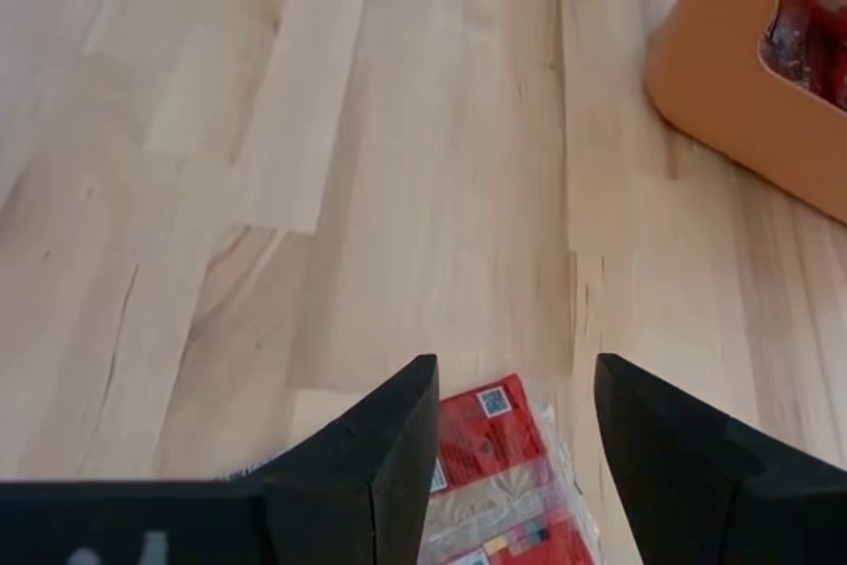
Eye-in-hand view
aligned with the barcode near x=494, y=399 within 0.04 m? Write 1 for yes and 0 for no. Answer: 0
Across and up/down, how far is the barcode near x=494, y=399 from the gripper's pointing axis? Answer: left: 0.001 m, then down: 0.082 m
